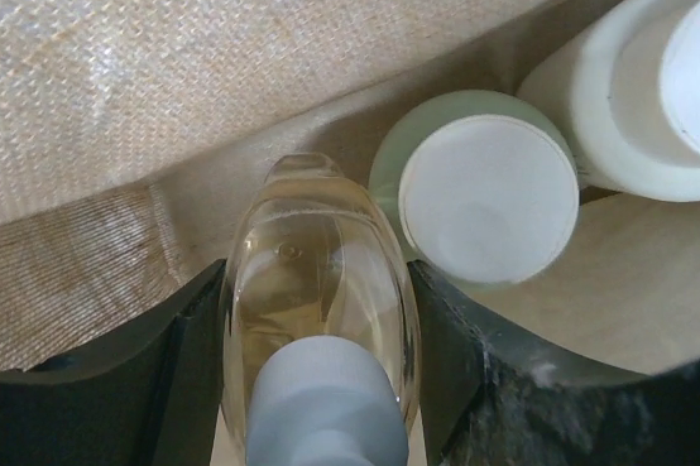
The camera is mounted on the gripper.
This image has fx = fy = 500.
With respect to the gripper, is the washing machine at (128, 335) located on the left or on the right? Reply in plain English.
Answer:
There isn't a washing machine in this view.
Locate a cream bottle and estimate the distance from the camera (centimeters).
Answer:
(661, 87), 12 cm
